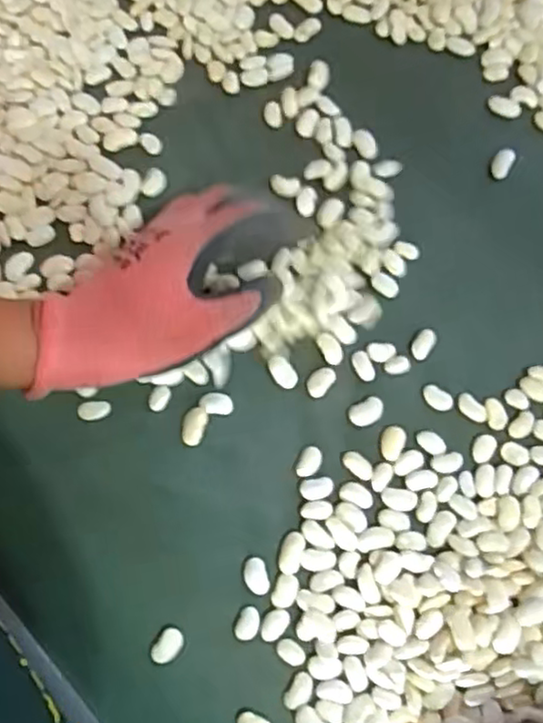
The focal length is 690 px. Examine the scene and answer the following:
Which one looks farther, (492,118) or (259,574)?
(492,118)

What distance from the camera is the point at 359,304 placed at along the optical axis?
459 millimetres

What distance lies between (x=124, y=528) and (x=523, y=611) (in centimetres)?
24.7

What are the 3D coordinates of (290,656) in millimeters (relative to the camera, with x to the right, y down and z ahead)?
(11, 176, 407)

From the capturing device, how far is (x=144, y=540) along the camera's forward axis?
426mm

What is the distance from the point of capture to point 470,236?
47.9cm

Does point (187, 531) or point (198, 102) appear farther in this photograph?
point (198, 102)

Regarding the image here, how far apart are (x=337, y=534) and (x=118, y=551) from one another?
13.6 centimetres

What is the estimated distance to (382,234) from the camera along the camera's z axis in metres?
0.473

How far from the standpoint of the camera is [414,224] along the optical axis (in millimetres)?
478

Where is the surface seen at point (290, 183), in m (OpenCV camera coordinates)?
(0.013, -0.123, 0.479)

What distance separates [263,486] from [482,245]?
225 millimetres

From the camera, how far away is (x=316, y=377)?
1.470 feet

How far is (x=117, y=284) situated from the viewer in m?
0.353

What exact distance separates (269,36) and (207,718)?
0.466m

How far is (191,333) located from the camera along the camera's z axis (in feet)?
1.164

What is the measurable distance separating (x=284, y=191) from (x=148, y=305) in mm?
170

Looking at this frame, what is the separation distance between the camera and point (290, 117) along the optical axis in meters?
0.499

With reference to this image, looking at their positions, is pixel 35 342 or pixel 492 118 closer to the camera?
pixel 35 342

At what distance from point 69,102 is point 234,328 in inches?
9.67

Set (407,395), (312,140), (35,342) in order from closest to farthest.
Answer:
(35,342)
(407,395)
(312,140)

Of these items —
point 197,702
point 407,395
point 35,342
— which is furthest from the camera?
point 407,395

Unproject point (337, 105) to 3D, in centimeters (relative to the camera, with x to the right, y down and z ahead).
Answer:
(4.8, -18.5, 50.1)
